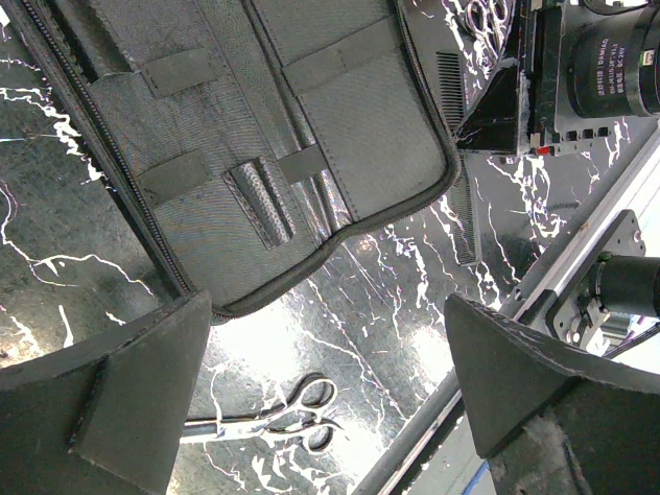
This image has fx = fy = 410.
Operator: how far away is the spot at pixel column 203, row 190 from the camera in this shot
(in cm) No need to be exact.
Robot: 23
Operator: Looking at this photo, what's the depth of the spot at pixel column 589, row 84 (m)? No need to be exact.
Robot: 0.23
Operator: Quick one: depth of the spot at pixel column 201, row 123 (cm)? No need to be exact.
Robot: 23
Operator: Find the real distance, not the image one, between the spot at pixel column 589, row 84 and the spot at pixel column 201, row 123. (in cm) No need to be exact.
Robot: 22
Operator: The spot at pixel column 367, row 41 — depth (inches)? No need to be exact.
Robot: 10
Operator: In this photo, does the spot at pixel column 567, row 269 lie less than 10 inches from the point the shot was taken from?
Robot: no
